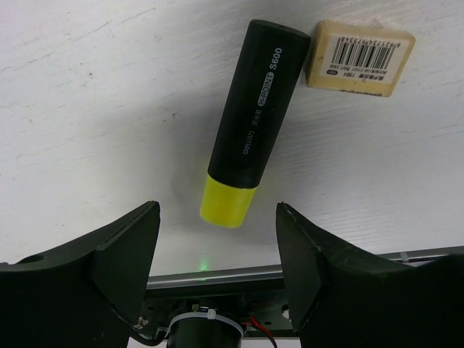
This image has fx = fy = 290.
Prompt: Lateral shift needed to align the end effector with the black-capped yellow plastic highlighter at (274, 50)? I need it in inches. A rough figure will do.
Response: About 1 inch right, I think.

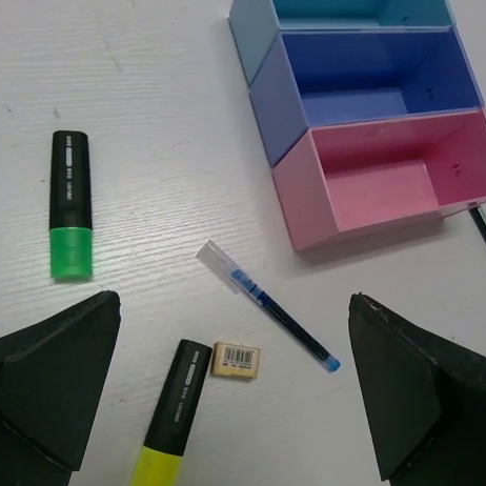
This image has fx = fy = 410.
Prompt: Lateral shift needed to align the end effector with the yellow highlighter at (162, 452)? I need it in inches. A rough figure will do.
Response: About 2 inches left, I think.

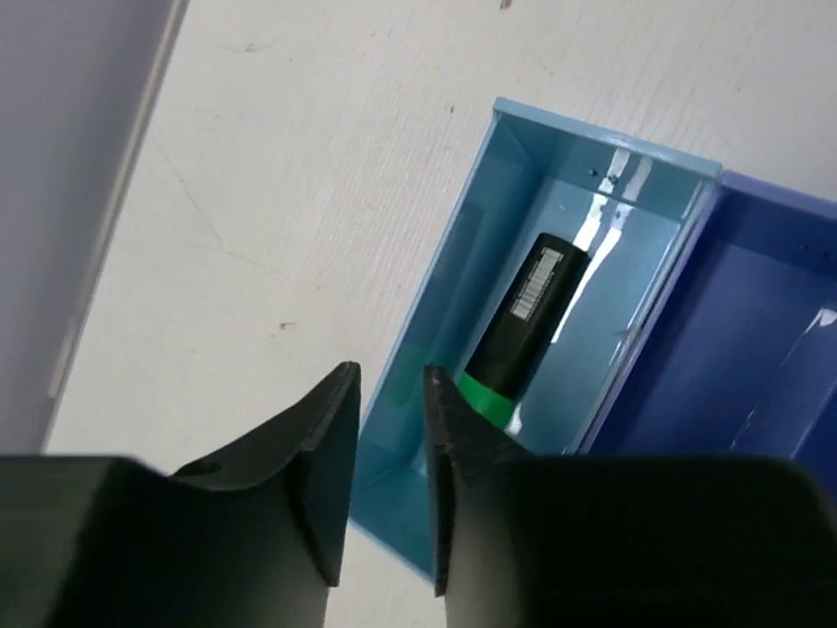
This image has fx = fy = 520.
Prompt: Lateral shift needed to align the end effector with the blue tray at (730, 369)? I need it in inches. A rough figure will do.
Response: About 5 inches right, I think.

